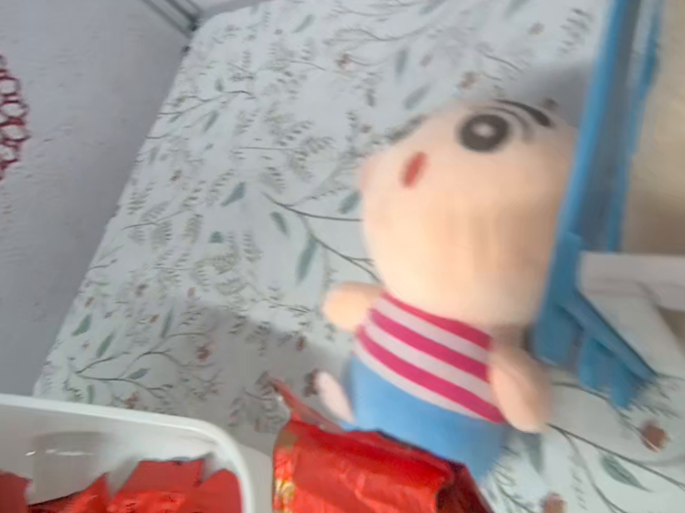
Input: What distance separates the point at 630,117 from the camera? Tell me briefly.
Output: 189 mm.
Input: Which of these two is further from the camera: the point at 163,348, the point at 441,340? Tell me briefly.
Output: The point at 163,348 is further away.
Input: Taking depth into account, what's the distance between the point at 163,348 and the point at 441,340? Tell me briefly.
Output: 336 mm or so.
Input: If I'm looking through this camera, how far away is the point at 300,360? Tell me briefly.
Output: The depth is 383 mm.
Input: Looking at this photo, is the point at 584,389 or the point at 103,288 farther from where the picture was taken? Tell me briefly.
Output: the point at 103,288
